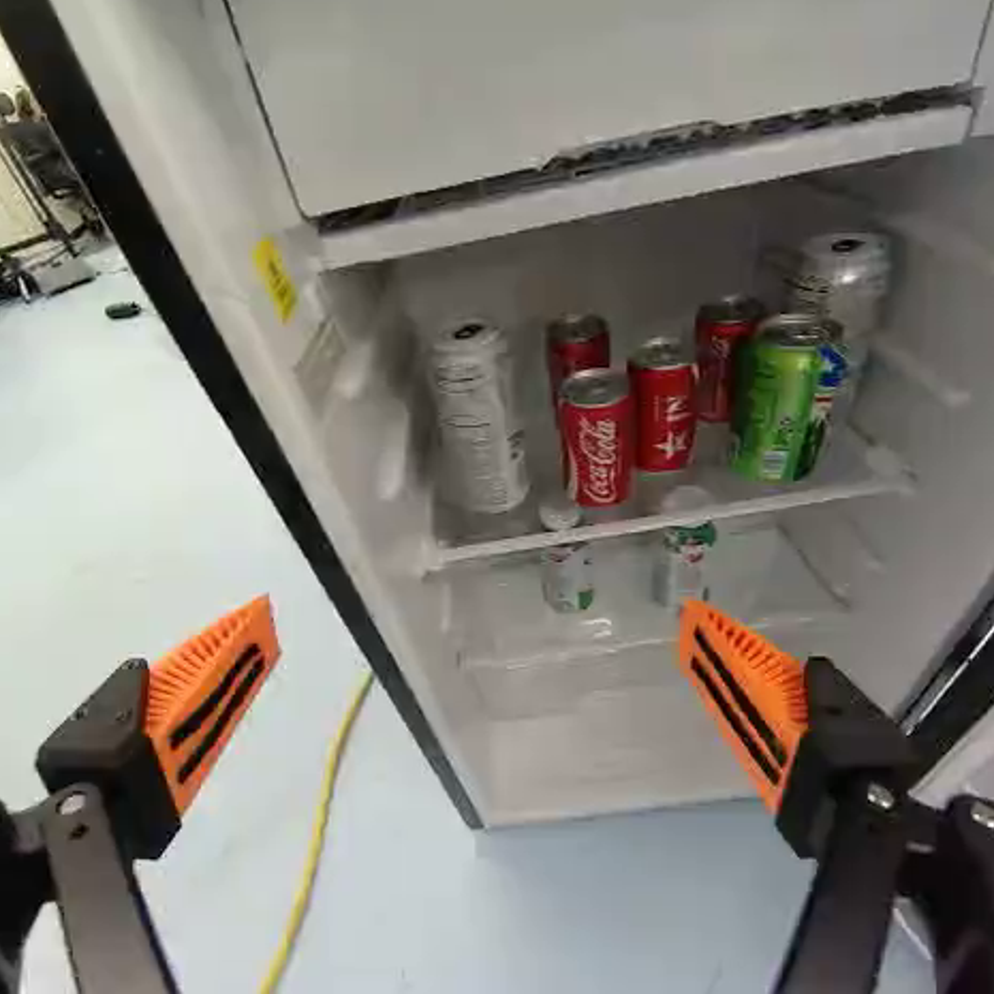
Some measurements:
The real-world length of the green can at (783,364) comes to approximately 11.6 cm.
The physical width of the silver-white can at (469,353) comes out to 5.7 cm.
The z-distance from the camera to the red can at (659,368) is 39.0 cm.
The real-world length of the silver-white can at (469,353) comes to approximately 15.6 cm.
